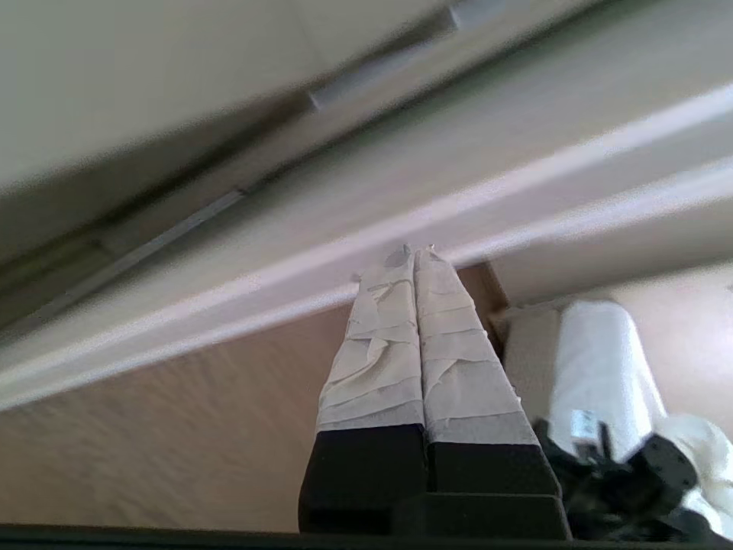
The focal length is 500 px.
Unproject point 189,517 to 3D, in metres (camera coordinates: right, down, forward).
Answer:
(-0.309, 0.425, 0.857)

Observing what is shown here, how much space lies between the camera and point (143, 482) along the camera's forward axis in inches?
32.09

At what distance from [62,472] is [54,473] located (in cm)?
1.0

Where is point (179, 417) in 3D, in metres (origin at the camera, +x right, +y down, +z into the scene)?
(-0.347, 0.264, 0.910)

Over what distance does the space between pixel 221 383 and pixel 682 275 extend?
5.529ft

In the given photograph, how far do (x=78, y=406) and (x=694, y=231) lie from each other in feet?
6.523

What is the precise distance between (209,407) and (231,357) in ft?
0.412

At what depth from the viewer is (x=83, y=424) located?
0.768 meters

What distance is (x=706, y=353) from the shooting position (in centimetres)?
190.3

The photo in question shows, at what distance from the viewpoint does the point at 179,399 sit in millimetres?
924

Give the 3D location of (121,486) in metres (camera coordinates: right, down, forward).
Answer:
(-0.392, 0.339, 0.783)

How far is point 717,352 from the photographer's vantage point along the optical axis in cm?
188.4

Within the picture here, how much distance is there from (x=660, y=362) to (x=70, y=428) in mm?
2012

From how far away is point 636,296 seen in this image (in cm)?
189.5

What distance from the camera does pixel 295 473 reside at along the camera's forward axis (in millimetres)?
1097

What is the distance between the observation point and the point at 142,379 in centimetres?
87.2

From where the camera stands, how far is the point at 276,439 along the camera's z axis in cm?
108.9

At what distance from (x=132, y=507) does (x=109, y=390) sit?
191mm
